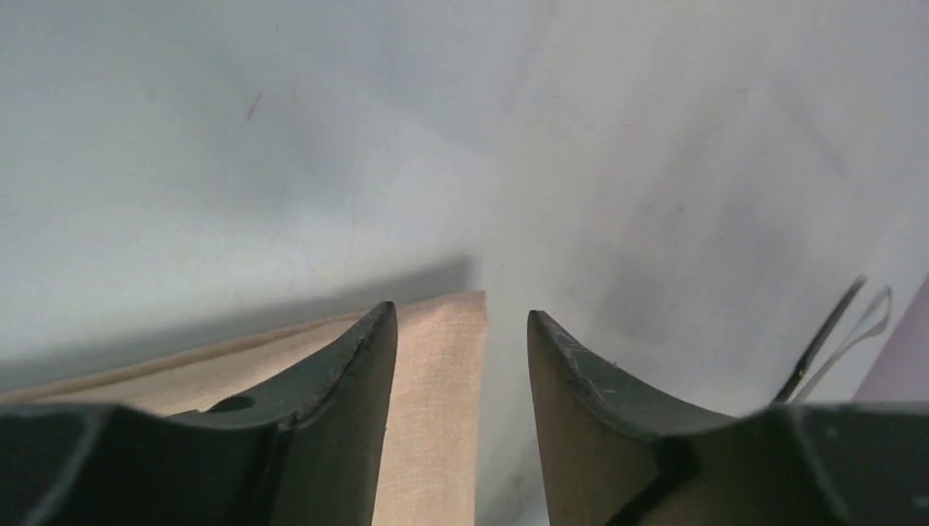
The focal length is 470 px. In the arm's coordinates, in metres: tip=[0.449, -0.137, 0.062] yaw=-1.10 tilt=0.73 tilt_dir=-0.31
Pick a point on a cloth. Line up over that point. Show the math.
Cloth: at (175, 384)
Spot straight below the gripper: (400, 272)
Error right in the image ≈ -0.082 m
Error up in the image ≈ -0.022 m
Image right, in the arm's axes = (cos(yaw), sin(yaw)) = (cos(-1.10), sin(-1.10)) = (0.454, -0.891)
Image up, in the arm's axes = (-sin(yaw), cos(yaw)) = (0.891, 0.454)
Move = error right × image right + error up × image up = -0.082 × (0.454, -0.891) + (-0.022) × (0.891, 0.454) = (-0.057, 0.063) m
Target = tip + move = (0.449, -0.137) + (-0.057, 0.063) = (0.392, -0.074) m
Distance to move = √((-0.057)² + 0.063²) = 0.085 m
Lined up already (within 0.02 m)? 0.085 ≥ 0.02, so no
